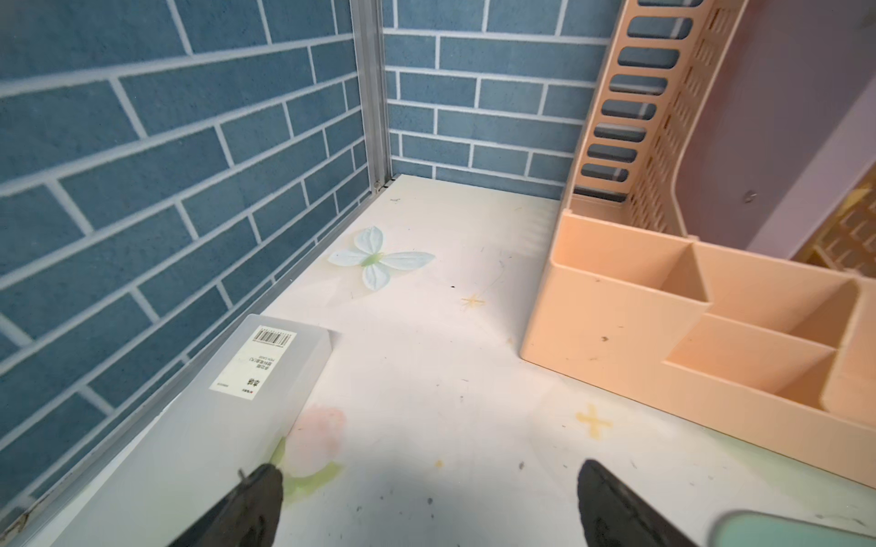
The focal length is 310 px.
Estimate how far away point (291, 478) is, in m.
0.19
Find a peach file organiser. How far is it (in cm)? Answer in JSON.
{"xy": [734, 338], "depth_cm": 19.0}
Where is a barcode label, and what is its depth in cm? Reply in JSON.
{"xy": [278, 338], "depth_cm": 23.5}
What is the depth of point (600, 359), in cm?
20.9
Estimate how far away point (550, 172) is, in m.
0.48
